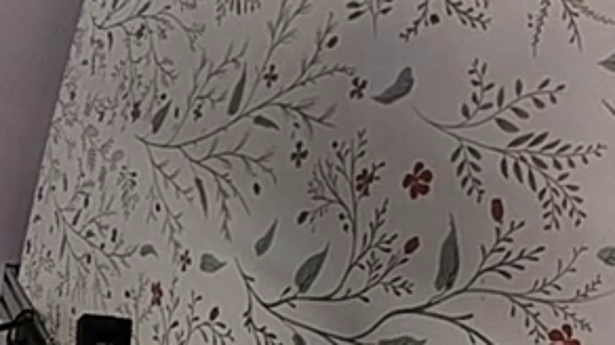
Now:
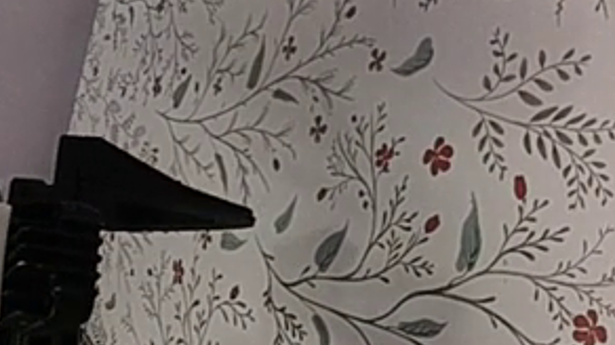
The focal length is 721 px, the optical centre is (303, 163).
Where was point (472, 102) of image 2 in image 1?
[451, 128]
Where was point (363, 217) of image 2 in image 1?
[343, 239]
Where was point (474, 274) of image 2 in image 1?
[453, 293]
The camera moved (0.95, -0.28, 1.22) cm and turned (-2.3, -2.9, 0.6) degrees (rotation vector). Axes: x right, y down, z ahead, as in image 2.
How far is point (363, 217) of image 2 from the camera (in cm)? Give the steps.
In image 1: (343, 239)
Lens distortion: small
Corrected for the turn = (343, 239) rotated by (2.3, 2.9, -0.6) degrees = (380, 209)
Disparity in x = 380 - 363 = 17 px
Pixels from centre = 380 - 303 = 77 px
Depth = (focal length * move right - pixels from centre * move ahead) / disparity = (721 * 0.95 - 77 * 1.22) / 17 = (684.95 - 93.94) / 17 = 591.01 / 17 = 34.8 cm
